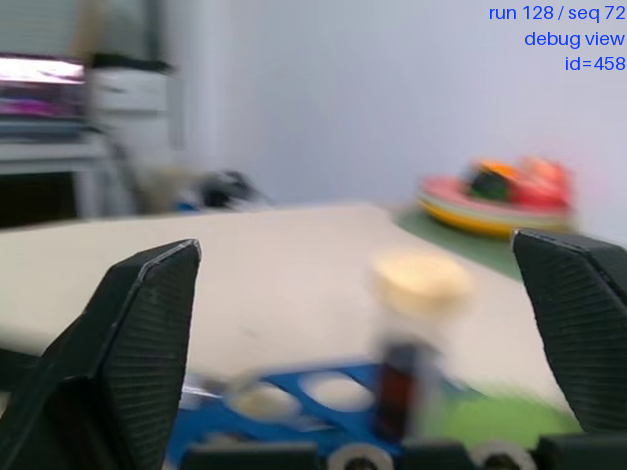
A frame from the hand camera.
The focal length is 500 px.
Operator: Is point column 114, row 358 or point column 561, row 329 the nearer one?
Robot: point column 114, row 358
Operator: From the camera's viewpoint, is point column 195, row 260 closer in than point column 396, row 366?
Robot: yes
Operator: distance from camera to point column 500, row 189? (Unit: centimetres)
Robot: 63.5 cm
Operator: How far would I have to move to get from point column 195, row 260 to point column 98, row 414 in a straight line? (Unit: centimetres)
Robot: 4.4 cm
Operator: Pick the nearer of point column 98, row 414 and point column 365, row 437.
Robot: point column 98, row 414
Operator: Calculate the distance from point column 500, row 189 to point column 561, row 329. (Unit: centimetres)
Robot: 58.8 cm
